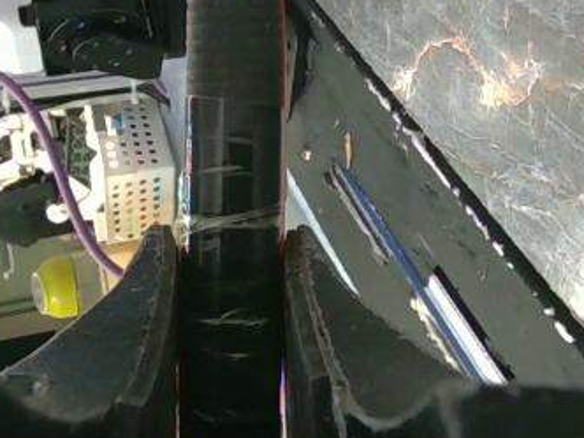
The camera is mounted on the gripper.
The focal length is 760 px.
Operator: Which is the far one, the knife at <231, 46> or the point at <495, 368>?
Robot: Probably the point at <495, 368>.
